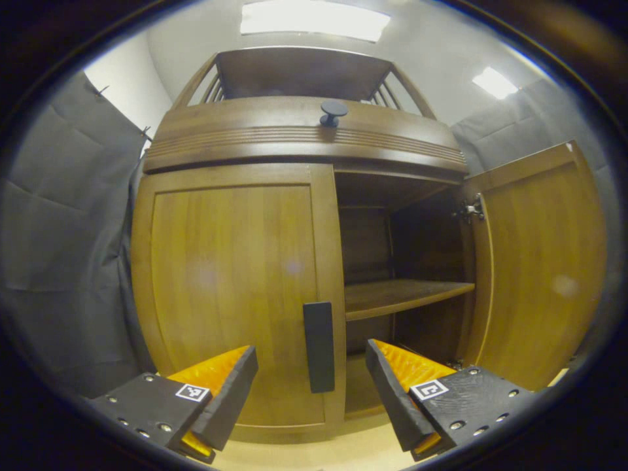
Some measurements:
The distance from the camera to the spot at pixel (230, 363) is 113mm.
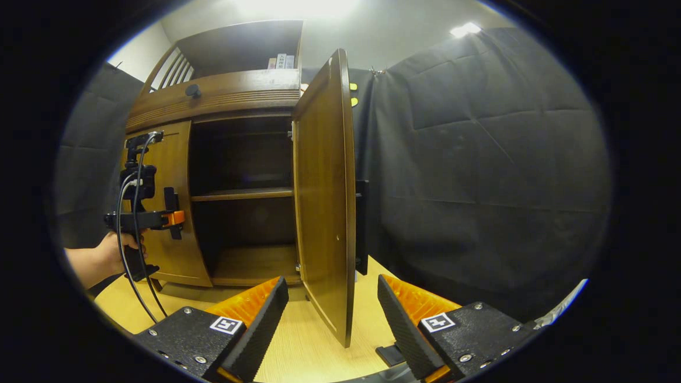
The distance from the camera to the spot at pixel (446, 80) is 644mm.
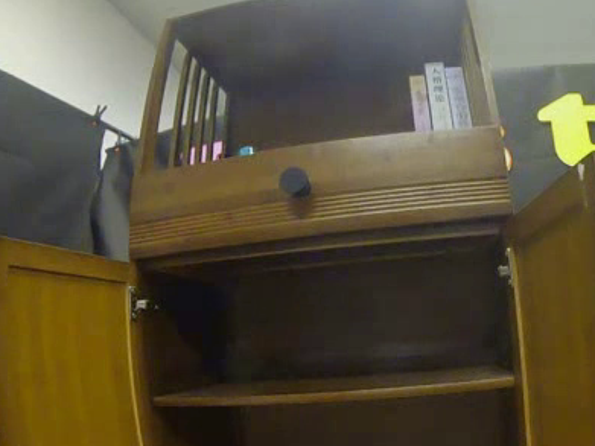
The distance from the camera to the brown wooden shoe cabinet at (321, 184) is 672mm.
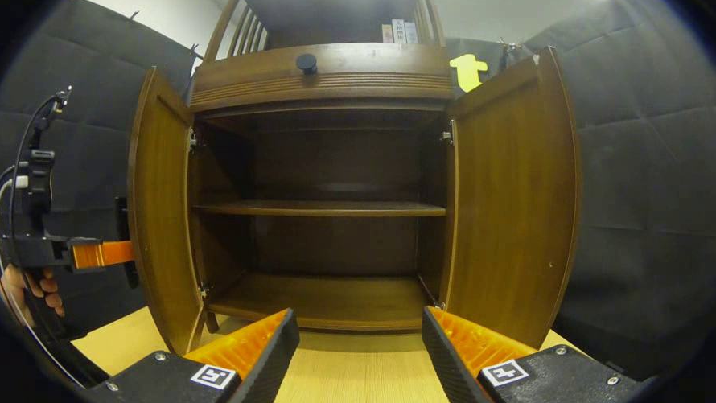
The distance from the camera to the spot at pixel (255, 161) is 790mm.
